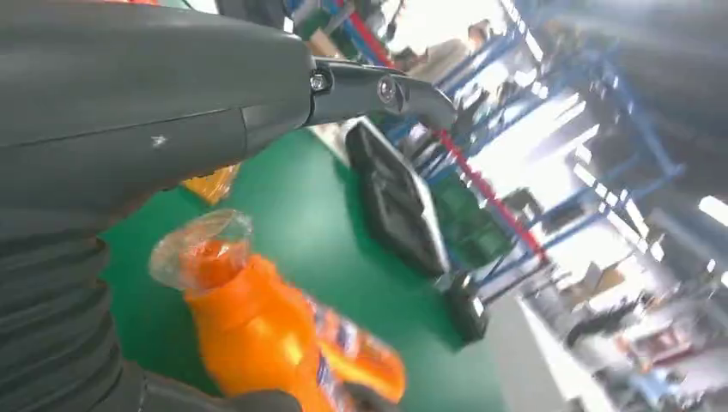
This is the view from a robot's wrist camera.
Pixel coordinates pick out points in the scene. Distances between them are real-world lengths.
(1) How far do you reckon pixel [280, 263] is from pixel [213, 200]?
Solution: Somewhere around 4.5 inches.
(2) Tell me the distance between the camera and pixel [179, 369].
Solution: The depth is 11.5 inches.
(3) Can you see whether pixel [139, 268] or pixel [322, 130] is farther from the camera?
Solution: It would be pixel [322, 130].
(4) What's the camera depth reading for pixel [280, 263]?
Solution: I'd say 18.7 inches.
(5) Checking: how far is pixel [178, 309] from my camera right now?
Solution: Its depth is about 12.8 inches.
(6) Judging from the image, how far is pixel [322, 130] from pixel [139, 268]?
Solution: The distance is about 23.6 inches.
